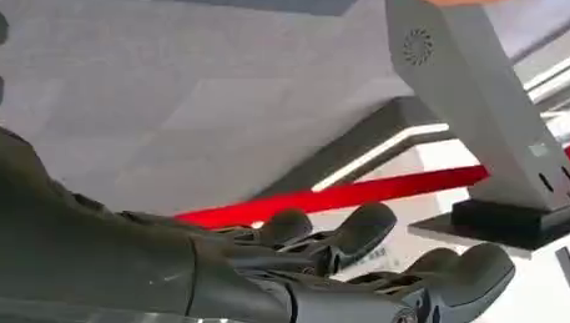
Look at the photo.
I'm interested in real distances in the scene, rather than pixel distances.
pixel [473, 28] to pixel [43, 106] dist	1.7 m.
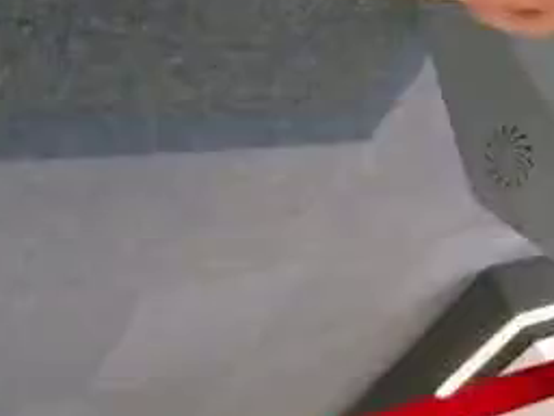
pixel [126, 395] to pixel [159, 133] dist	1.2 m.
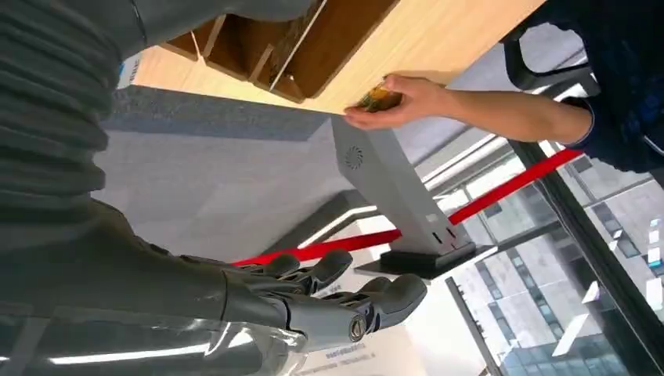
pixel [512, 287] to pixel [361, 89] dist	4.1 m.
